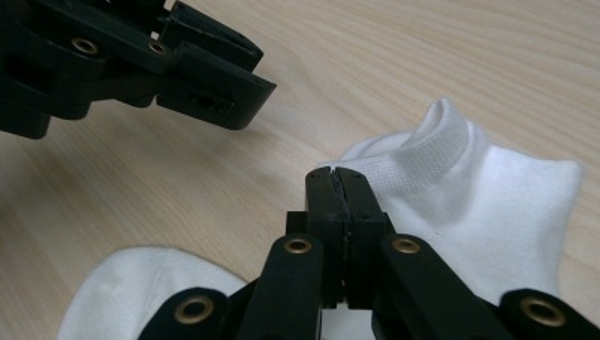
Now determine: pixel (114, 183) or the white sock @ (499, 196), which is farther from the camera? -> Pixel (114, 183) is farther.
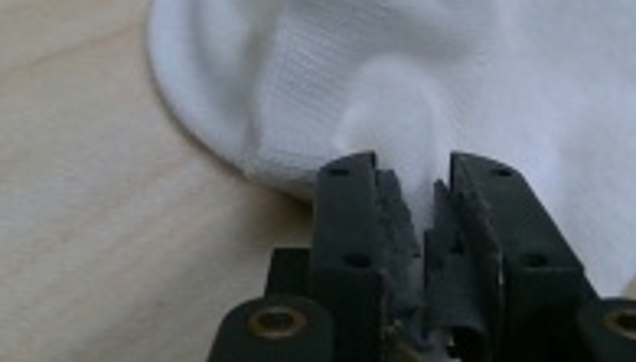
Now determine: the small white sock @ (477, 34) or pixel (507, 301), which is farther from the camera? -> The small white sock @ (477, 34) is farther.
